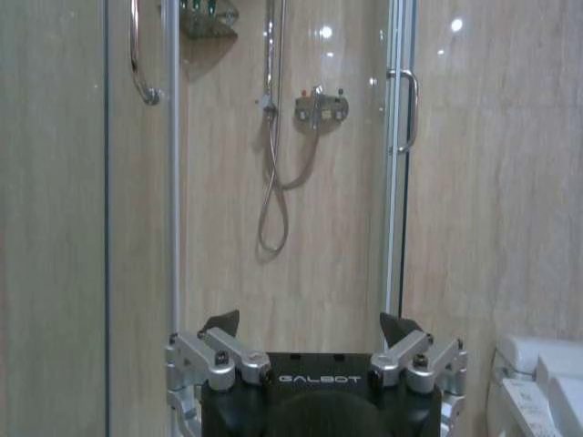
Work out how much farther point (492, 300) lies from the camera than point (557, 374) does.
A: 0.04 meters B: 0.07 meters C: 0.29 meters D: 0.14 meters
C
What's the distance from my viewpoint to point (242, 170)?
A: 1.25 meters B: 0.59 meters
A
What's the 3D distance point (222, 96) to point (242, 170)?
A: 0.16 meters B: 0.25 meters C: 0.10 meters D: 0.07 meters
B
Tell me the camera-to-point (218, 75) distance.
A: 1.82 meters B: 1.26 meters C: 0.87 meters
B
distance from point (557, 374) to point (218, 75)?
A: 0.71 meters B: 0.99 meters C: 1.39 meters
C
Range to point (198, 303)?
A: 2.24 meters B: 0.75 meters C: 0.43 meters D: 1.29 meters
D
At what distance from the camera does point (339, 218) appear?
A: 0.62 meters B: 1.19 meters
B
